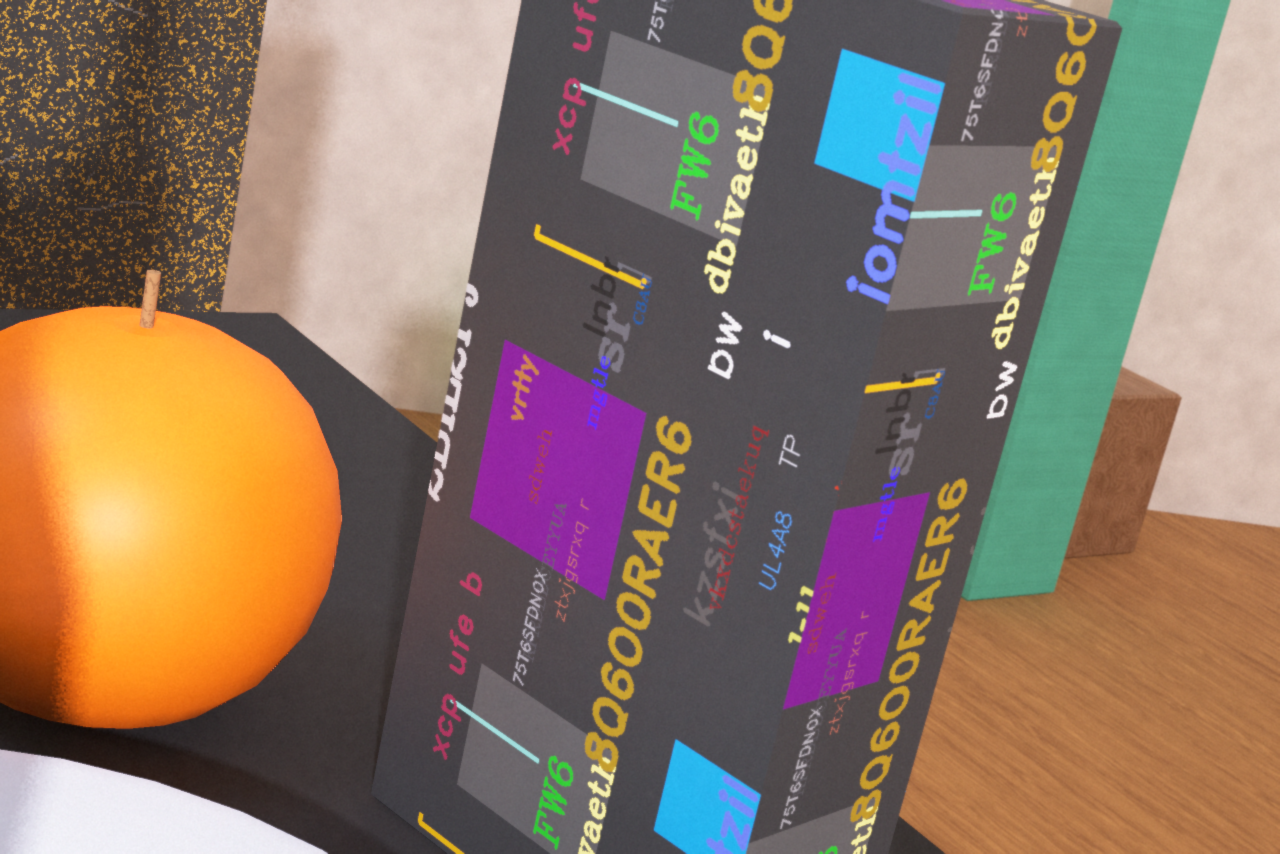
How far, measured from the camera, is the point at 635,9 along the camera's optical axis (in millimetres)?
314

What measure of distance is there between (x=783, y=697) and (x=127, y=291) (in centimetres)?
42.8

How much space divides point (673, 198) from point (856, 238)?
1.39 inches

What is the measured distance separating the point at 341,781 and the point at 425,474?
164 millimetres

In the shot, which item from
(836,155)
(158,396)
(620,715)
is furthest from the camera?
(158,396)

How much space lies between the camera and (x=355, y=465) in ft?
1.75

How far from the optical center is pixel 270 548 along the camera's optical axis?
1.171 ft

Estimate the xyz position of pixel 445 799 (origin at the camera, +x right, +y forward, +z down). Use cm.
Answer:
(-3.4, 36.3, 6.6)

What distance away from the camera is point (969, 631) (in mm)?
2476

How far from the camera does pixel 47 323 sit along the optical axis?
0.37m

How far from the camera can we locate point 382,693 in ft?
1.37

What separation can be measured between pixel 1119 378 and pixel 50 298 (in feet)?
7.54

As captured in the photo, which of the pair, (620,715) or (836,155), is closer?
(836,155)

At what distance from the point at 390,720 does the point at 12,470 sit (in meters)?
0.08

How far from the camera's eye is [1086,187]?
7.849ft

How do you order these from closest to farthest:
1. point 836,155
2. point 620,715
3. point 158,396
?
point 836,155
point 620,715
point 158,396

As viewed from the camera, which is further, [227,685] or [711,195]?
[227,685]

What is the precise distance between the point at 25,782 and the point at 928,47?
0.18 meters

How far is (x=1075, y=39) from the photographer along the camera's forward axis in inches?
11.60

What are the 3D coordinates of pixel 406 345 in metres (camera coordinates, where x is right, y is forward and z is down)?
(-0.314, 2.768, -0.110)

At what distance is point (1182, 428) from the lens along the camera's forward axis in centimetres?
303.2

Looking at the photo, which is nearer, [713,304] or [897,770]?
[713,304]

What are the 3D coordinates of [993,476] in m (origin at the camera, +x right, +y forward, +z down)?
(0.056, 0.325, 0.008)
